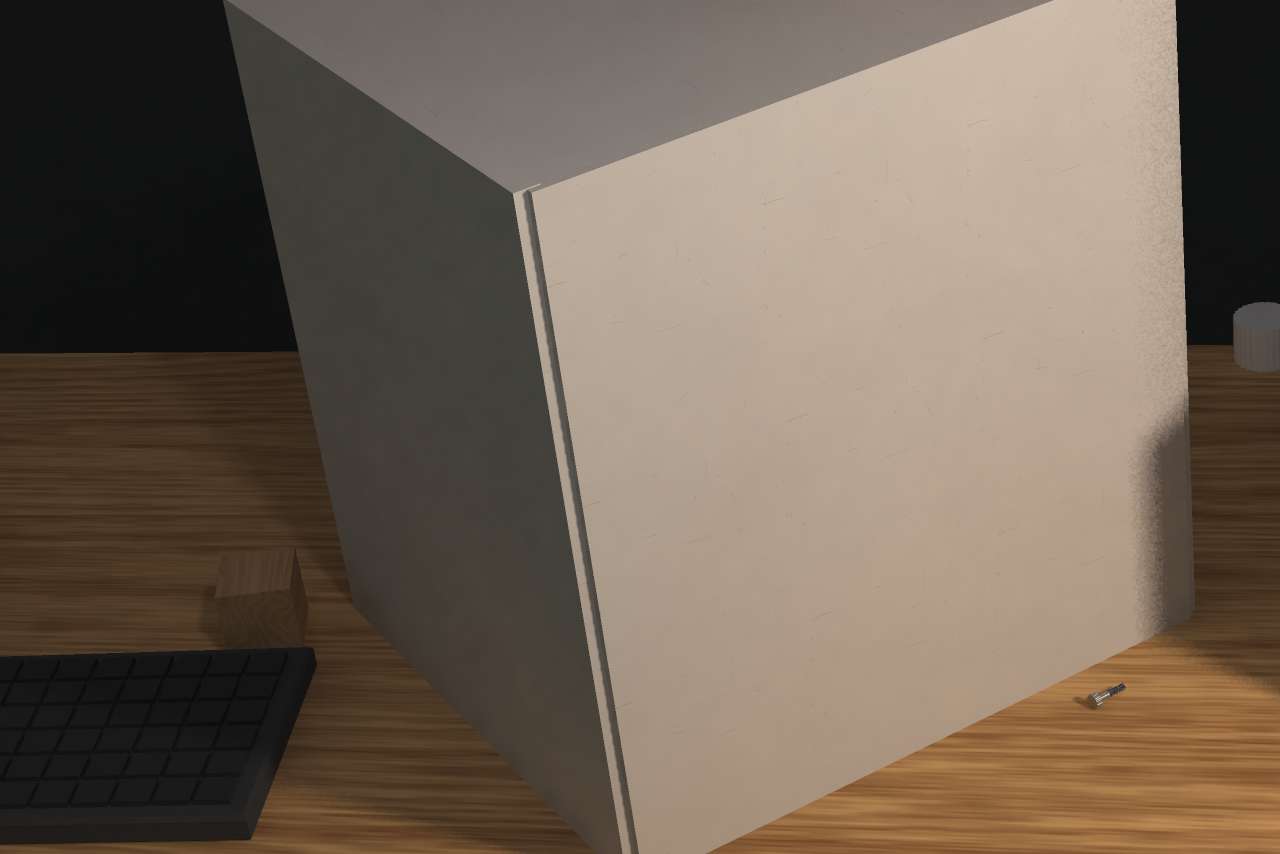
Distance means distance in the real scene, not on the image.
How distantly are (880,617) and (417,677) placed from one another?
25.3 centimetres

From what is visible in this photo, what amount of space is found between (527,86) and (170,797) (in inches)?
14.54

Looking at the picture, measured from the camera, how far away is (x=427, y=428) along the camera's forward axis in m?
1.19

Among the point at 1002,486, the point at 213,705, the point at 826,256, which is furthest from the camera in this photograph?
the point at 213,705

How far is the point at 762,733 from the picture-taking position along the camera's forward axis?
1179 mm

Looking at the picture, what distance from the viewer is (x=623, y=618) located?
1.11 metres

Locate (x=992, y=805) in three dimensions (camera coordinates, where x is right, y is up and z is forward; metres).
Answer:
(0.150, -0.161, 1.193)

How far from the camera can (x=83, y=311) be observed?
1971 mm

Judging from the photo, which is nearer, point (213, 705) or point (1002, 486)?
point (1002, 486)

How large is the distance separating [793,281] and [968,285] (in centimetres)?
8.8

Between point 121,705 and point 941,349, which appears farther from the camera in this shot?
point 121,705

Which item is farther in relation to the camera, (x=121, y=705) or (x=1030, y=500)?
(x=121, y=705)

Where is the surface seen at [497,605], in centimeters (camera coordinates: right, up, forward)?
(-6.1, -7.6, 119.5)

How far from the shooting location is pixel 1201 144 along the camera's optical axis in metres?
1.73

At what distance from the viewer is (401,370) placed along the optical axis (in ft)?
3.92

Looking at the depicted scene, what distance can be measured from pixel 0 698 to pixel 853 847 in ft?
1.38

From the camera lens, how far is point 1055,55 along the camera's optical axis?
1117mm

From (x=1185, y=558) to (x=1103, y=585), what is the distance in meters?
0.05

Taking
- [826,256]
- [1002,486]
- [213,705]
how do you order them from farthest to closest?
[213,705] > [1002,486] > [826,256]

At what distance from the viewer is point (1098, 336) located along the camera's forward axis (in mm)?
1190

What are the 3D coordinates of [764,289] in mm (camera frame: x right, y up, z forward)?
(48, 53, 1087)

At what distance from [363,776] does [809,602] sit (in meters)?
0.24

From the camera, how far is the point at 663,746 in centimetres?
115.3
